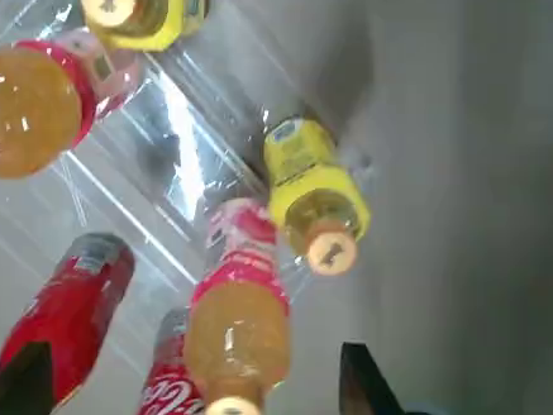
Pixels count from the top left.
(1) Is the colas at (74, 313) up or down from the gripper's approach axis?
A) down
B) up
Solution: A
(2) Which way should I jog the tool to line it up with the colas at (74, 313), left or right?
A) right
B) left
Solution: B
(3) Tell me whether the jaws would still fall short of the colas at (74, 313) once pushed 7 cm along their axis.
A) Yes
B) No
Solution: A
